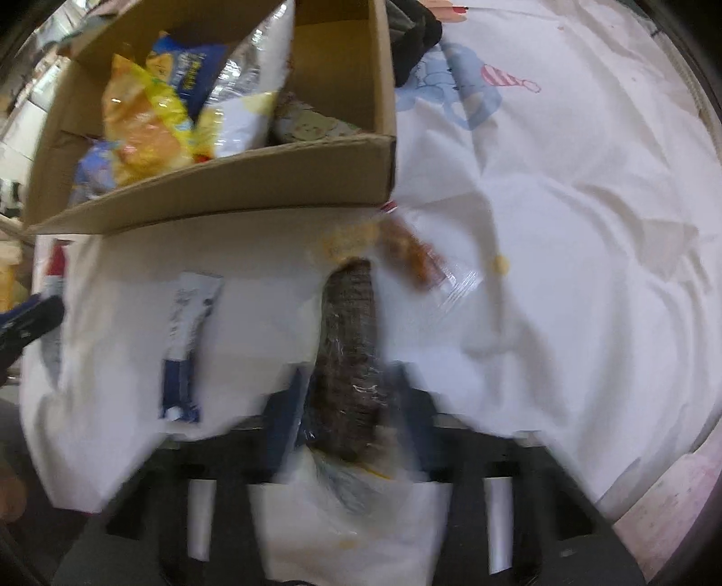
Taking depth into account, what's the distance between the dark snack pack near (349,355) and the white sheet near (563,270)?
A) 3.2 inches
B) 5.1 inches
B

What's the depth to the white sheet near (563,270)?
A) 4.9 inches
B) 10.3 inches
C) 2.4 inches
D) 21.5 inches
A

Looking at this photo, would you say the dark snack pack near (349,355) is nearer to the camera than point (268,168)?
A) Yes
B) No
B

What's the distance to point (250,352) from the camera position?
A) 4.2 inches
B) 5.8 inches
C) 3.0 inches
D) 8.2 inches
B

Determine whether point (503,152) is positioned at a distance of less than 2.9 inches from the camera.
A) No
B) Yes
A

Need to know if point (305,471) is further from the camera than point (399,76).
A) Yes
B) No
B

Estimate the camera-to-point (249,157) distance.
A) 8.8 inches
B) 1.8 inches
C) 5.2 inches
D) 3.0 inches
D

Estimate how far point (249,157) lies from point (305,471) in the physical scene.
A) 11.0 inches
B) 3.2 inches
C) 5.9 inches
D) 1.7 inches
C

